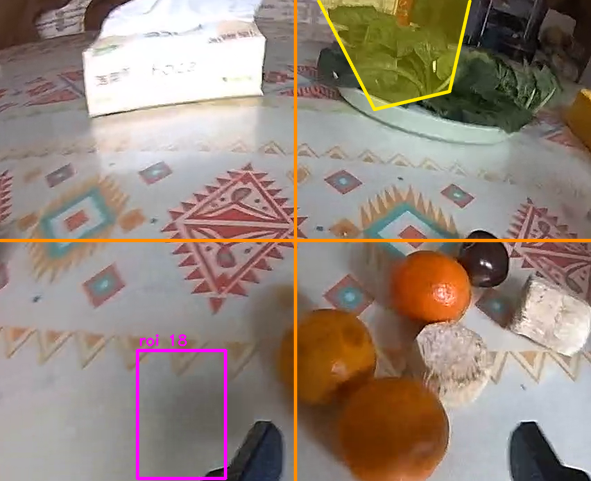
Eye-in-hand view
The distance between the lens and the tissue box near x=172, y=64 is 293 millimeters.
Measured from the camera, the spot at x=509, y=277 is 201 millimeters away.
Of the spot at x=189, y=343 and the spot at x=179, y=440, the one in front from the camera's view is the spot at x=179, y=440.
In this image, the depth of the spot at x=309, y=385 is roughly 129 millimeters.
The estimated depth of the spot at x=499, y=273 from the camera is 180 millimeters.
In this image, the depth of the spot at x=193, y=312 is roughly 175 millimeters.
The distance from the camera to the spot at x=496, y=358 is 163 millimeters.
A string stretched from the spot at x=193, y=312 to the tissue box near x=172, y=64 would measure 207 millimeters.
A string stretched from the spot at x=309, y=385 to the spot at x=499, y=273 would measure 108 millimeters.
